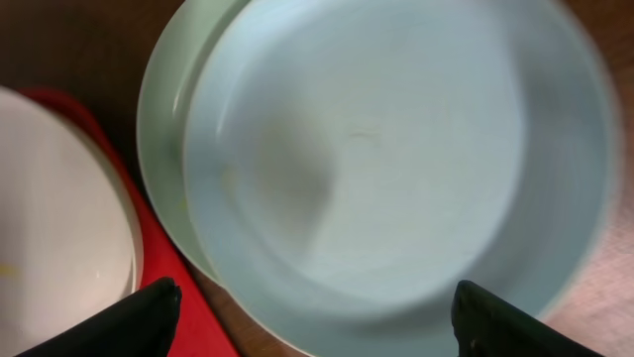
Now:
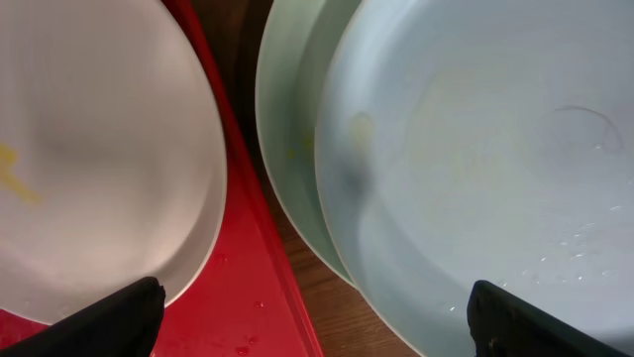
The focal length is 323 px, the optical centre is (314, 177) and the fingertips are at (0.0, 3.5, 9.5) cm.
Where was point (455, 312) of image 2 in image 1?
[320, 306]
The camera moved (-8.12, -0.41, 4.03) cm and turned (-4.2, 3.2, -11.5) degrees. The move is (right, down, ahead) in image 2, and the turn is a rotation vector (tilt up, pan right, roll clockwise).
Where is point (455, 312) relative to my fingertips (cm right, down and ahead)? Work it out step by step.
Same point in image 1: (320, 306)
Lens distortion: small
Corrected for the turn = (320, 306) rotated by (4.2, -3.2, 11.5) degrees = (279, 277)
Shift in x = 279 - 455 = -176 px
Pixels from centre = 279 - 314 = -35 px
Depth = (focal length * move right - pixels from centre * move ahead) / shift = (323 * (-8.12) - (-35) * 4.03) / (-176) = (-2622.76 - (-141.05)) / (-176) = -2481.71 / (-176) = 14.1 cm
Right of the camera = (x - centre x) * depth / focal length = (455 - 314) * 14.1 / 323 = 6.2 cm
Down from the camera = (y - centre y) * depth / focal length = (312 - 177) * 14.1 / 323 = 5.9 cm
Offset = (right, down, depth) - fingertips = (6.2, 5.9, 14.1) - (0.0, 3.5, 9.5) = (6.2, 2.4, 4.6) cm
Between the fingers? no
